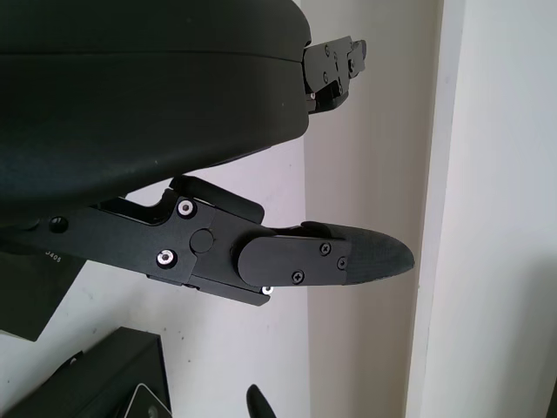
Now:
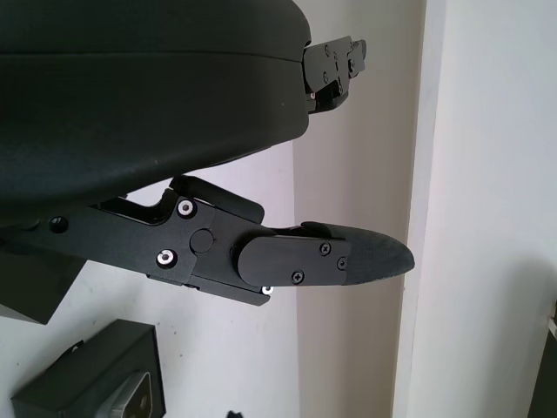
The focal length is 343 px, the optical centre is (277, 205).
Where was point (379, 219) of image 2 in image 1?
[393, 214]
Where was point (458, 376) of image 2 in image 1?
[473, 377]
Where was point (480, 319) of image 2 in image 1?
[498, 318]
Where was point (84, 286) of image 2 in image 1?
[83, 292]
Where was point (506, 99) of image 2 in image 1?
[532, 87]
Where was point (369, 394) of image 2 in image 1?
[380, 395]
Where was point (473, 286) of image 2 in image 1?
[491, 285]
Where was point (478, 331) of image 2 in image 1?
[495, 331]
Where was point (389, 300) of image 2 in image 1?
[402, 299]
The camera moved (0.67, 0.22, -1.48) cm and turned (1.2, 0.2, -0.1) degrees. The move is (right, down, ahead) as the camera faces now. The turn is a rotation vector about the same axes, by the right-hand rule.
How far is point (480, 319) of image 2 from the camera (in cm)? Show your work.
Same point in image 1: (498, 318)
Lens distortion: small
With the camera's turn undone = (498, 318) rotated by (-1.2, -0.2, 0.1) degrees = (498, 326)
Disparity in x = 498 - 480 = 18 px
Pixels from centre = 498 - 277 = 221 px
Depth = (focal length * move right - pixels from centre * move ahead) / disparity = (343 * 0.67 - 221 * (-1.48)) / 18 = (229.81 - (-327.08)) / 18 = 556.89 / 18 = 30.9 cm
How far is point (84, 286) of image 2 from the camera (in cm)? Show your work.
Same point in image 1: (83, 292)
Lens distortion: small
With the camera's turn undone = (83, 292) rotated by (-1.2, -0.2, 0.1) degrees = (80, 300)
Disparity in y = 300 - 286 = 14 px
Pixels from centre = 300 - 205 = 95 px
Depth = (focal length * move down - pixels from centre * move ahead) / disparity = (343 * 0.22 - 95 * (-1.48)) / 14 = (75.46 - (-140.6)) / 14 = 216.06 / 14 = 15.4 cm
